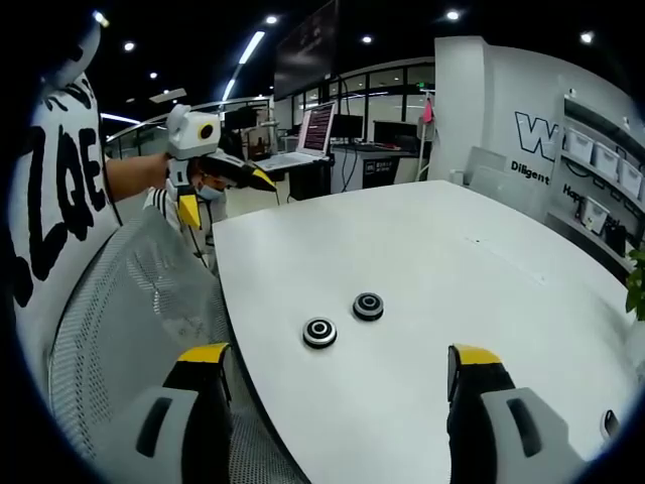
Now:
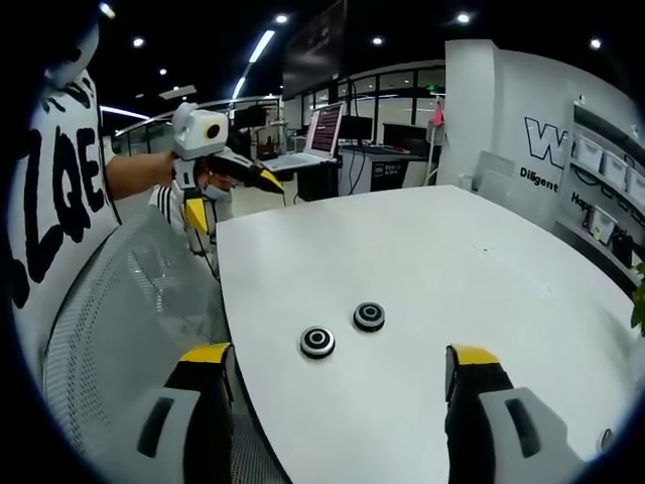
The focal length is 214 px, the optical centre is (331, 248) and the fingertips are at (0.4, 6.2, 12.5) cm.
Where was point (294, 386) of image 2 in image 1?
[299, 377]
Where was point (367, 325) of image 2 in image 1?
[366, 314]
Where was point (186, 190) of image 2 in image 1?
[180, 187]
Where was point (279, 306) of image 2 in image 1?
[279, 300]
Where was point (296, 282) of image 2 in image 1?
[295, 277]
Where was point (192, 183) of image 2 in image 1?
[186, 181]
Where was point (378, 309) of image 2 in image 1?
[376, 298]
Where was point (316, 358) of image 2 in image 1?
[319, 348]
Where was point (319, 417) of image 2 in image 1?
[325, 406]
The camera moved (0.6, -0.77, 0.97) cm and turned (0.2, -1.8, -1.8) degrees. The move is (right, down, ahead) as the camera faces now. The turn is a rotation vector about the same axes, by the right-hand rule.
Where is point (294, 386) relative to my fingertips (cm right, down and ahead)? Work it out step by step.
In image 1: (299, 377)
Lens distortion: too large to triangulate
Depth: about 20.6 cm
Right of the camera: about -4.3 cm
Down from the camera: about 15.8 cm
From the fingertips = (right, down, depth) - fingertips = (-4.3, 15.8, 20.6) - (0.4, 6.2, 12.5) = (-4.7, 9.6, 8.1) cm
Between the fingers? no
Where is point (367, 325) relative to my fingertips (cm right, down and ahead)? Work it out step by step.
In image 1: (366, 314)
Lens distortion: small
With the camera's turn undone = (366, 314) rotated by (-0.2, 1.8, 1.8) degrees = (371, 316)
Disparity in y = 316 - 325 = -9 px, too small to triangulate
Depth: about 26.9 cm
Right of the camera: about 4.7 cm
Down from the camera: about 10.2 cm
From the fingertips = (right, down, depth) - fingertips = (4.7, 10.2, 26.9) - (0.4, 6.2, 12.5) = (4.3, 4.0, 14.4) cm
Between the fingers? no
